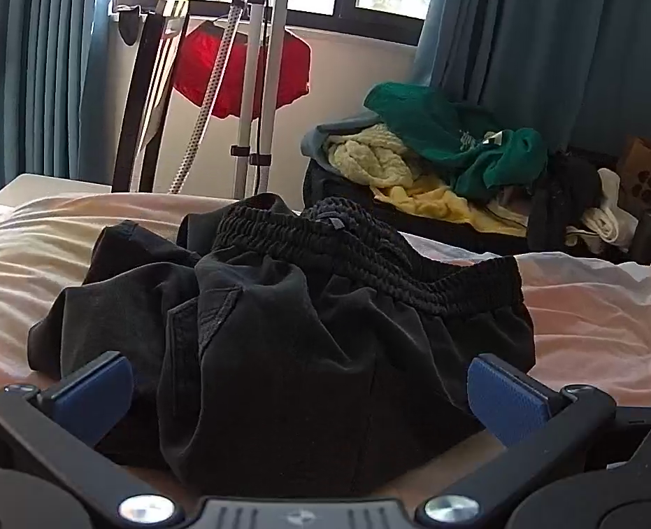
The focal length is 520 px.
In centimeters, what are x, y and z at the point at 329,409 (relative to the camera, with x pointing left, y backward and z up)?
(-0.4, -37.8, -10.6)

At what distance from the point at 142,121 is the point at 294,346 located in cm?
87.3

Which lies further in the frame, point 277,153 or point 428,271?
point 277,153

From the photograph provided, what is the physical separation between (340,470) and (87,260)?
387 millimetres

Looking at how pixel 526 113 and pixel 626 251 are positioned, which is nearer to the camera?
pixel 626 251

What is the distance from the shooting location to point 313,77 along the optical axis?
6.207ft

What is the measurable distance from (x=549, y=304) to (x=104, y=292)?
574 millimetres

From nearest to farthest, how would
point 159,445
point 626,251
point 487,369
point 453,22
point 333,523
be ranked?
point 333,523 < point 487,369 < point 159,445 < point 626,251 < point 453,22

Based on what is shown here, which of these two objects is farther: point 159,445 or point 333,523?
point 159,445

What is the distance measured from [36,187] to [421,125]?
1.213m

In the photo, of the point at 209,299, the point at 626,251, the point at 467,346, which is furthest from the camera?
the point at 626,251

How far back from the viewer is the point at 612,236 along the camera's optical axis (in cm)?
139.4

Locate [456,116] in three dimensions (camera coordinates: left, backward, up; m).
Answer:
(-0.462, -1.753, 0.511)

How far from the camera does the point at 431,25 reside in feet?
5.598

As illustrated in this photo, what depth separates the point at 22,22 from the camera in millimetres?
1564

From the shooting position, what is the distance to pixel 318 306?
1.476 feet

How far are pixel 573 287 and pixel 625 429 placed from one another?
2.352 feet

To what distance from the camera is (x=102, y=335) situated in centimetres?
38.0

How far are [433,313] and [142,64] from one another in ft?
2.755

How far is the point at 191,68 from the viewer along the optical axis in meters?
1.350

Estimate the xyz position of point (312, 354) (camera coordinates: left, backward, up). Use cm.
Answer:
(0.9, -39.0, -6.7)

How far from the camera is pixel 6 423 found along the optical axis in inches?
3.06

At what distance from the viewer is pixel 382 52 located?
1868 millimetres
